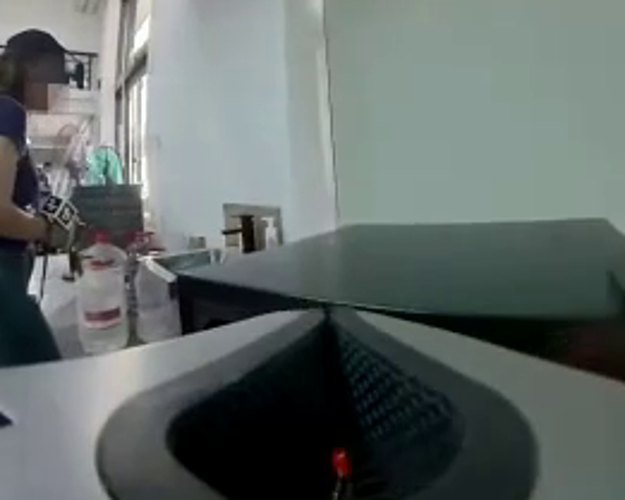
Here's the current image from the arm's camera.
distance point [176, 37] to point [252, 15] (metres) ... 1.20
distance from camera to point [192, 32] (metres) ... 2.07
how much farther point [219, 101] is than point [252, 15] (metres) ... 0.39
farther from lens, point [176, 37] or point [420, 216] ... point [176, 37]
